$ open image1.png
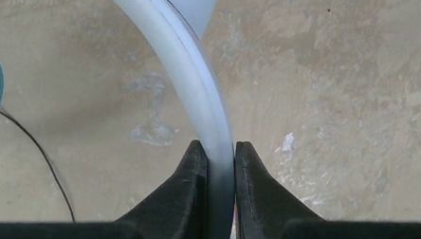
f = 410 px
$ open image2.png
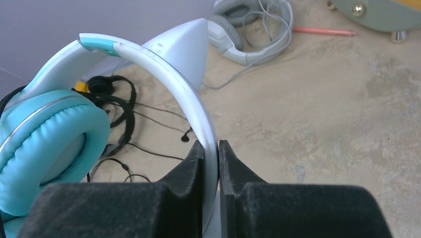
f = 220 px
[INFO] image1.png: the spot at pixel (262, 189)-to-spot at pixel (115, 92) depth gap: 22.1 centimetres
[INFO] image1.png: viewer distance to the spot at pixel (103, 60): 31.3 centimetres
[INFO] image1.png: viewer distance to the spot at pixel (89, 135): 31.8 centimetres
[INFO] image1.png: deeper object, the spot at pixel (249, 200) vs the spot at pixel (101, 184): The spot at pixel (101, 184)
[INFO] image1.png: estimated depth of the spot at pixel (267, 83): 33.6 centimetres
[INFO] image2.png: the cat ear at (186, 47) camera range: 14.4 centimetres
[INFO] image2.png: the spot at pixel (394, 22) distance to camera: 38.0 centimetres
